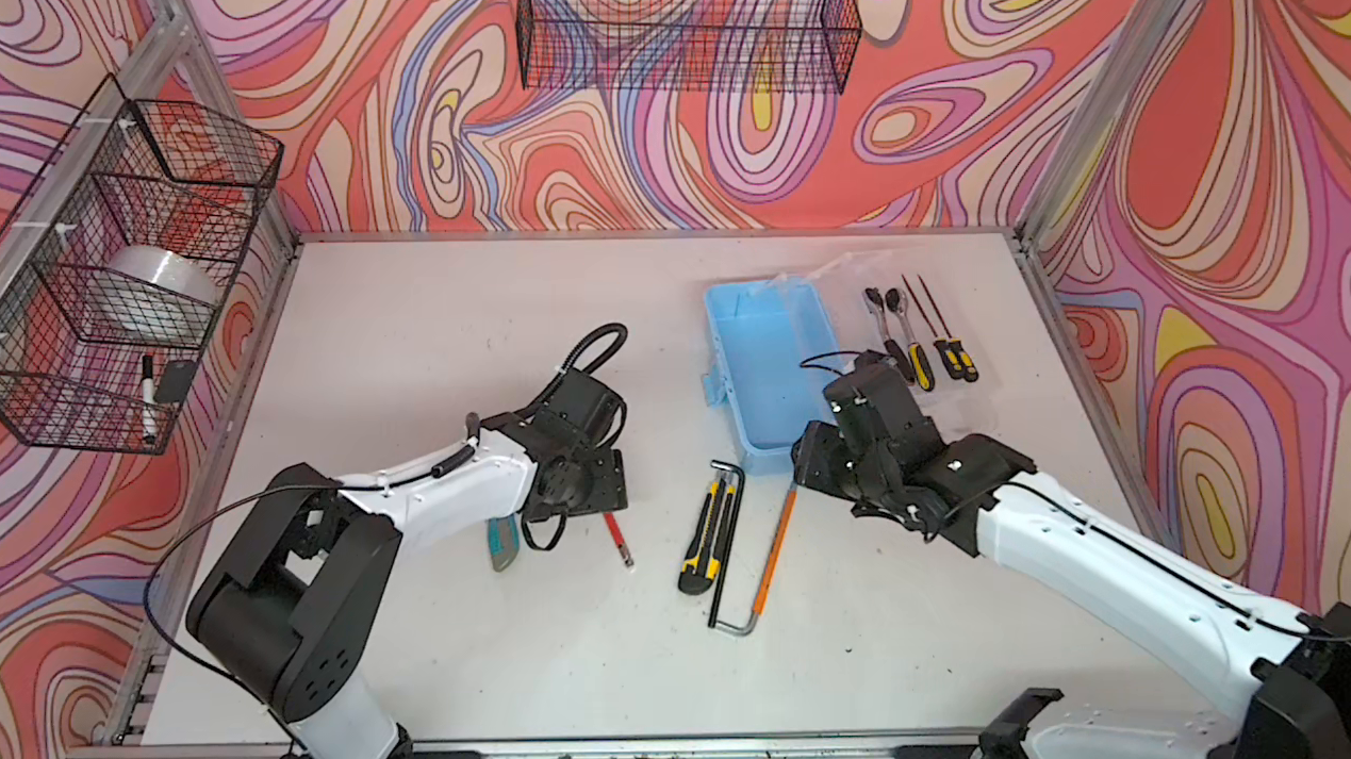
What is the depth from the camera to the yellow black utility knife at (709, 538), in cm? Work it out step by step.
Actual span ≈ 13.8 cm
Edge pixels: (693, 594), (725, 482)
Span in the image = √((725 - 693)² + (594 - 482)²) = 116 px
Focal length ≈ 780 px
Depth = focal length × actual span / span in the image = 780 × 13.8 / 116 = 92.8 cm
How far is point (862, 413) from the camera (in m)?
0.65
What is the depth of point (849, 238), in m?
1.26
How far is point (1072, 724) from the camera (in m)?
0.62
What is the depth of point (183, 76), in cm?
99.8
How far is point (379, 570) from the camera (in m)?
0.47
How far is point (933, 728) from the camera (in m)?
0.81
